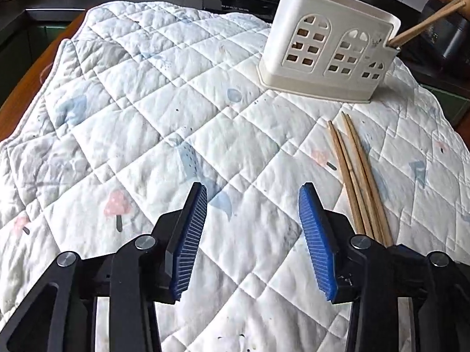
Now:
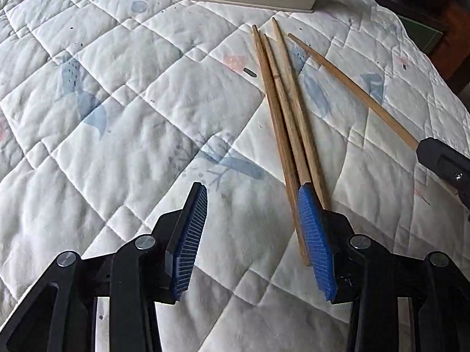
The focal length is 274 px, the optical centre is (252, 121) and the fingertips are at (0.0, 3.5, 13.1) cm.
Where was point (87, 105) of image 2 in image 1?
[211, 190]
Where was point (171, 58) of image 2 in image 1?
[272, 151]
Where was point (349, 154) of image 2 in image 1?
[401, 231]
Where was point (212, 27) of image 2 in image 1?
[298, 121]
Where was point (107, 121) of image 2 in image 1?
[232, 207]
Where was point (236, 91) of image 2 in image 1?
[324, 183]
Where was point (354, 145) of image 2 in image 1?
[405, 224]
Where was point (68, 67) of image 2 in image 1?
[185, 152]
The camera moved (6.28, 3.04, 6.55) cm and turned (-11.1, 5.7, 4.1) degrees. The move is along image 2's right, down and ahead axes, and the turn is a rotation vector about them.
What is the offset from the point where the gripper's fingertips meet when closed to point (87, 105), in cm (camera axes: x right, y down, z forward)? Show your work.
In image 1: (211, 190)
Lens distortion: too large to triangulate
Depth by eye: about 17.2 cm
Right of the camera: about -12.0 cm
Down from the camera: about -1.1 cm
Offset = (right, down, depth) - fingertips = (-12.0, -1.1, 17.2) - (0.0, 3.5, 13.1) = (-12.0, -4.6, 4.1) cm
Would closing now pinch that exact spot? no
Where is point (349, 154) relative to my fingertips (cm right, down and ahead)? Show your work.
In image 1: (401, 231)
Lens distortion: too large to triangulate
Depth by eye: about 21.7 cm
Right of the camera: about 8.0 cm
Down from the camera: about 2.8 cm
Offset = (right, down, depth) - fingertips = (8.0, 2.8, 21.7) - (0.0, 3.5, 13.1) = (8.0, -0.7, 8.6) cm
Would closing now pinch that exact spot? no
